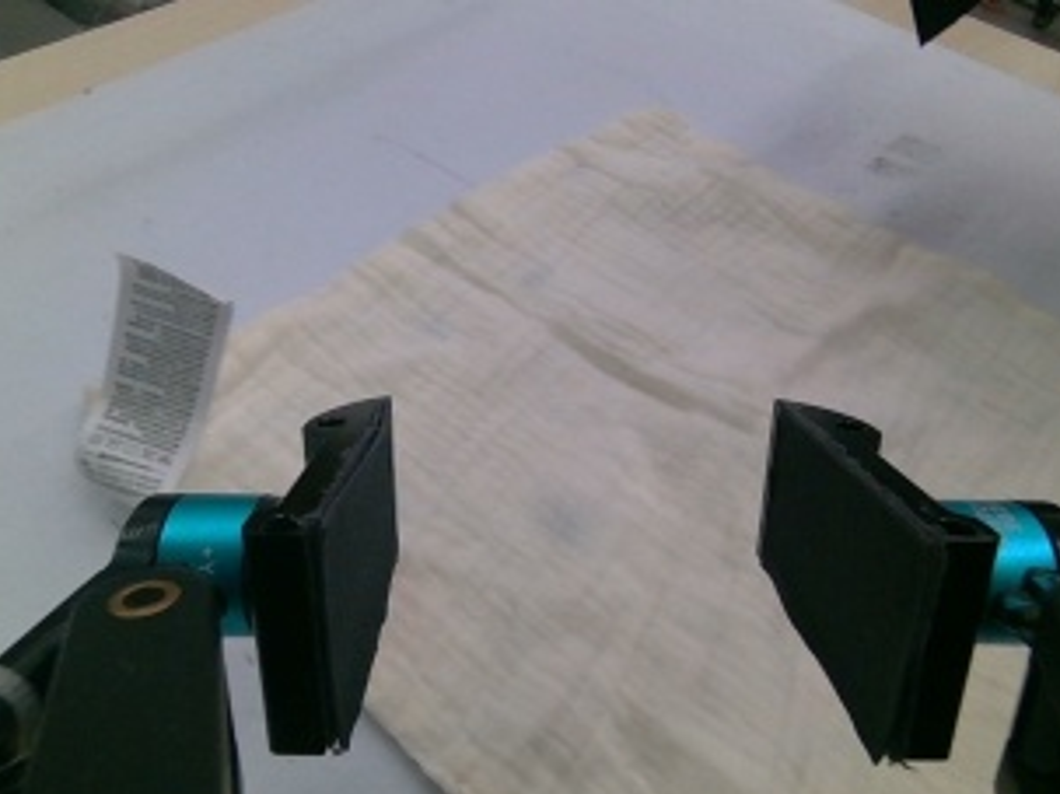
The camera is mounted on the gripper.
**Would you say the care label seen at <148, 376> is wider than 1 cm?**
Yes.

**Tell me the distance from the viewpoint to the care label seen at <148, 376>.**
21 cm.

